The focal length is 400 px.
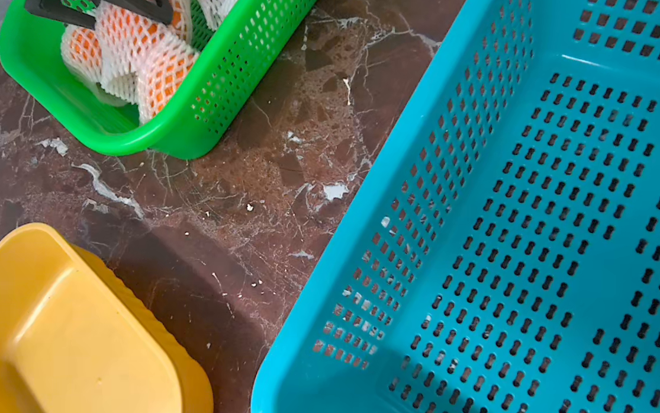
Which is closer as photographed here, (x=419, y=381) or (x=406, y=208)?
(x=406, y=208)

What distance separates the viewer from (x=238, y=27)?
0.956 feet

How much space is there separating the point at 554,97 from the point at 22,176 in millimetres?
538

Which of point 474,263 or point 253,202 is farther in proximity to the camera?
point 253,202

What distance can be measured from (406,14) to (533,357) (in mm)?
284

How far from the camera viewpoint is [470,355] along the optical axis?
26.7 centimetres

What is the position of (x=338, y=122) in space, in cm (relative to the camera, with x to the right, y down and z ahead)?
(0.6, -6.8, 35.6)

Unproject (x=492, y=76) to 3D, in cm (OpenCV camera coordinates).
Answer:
(10.4, -7.8, 26.9)

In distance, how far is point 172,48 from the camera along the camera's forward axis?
1.116 ft

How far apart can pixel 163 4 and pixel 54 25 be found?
15.3 centimetres

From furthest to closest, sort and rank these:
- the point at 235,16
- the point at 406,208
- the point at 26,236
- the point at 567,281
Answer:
the point at 26,236 > the point at 235,16 > the point at 567,281 > the point at 406,208

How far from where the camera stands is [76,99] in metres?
0.343

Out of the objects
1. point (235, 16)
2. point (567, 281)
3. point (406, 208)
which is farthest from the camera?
point (235, 16)

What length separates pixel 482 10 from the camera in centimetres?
23.3

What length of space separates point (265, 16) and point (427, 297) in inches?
9.55

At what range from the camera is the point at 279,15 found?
0.346m

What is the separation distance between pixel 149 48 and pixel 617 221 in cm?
37.9

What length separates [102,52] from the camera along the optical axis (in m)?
0.377

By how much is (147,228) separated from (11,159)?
0.232 meters

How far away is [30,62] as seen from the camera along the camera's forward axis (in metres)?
0.364

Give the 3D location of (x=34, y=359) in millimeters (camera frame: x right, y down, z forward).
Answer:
(-278, 134, 353)

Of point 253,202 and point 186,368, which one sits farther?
point 253,202

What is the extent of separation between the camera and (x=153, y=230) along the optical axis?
369mm
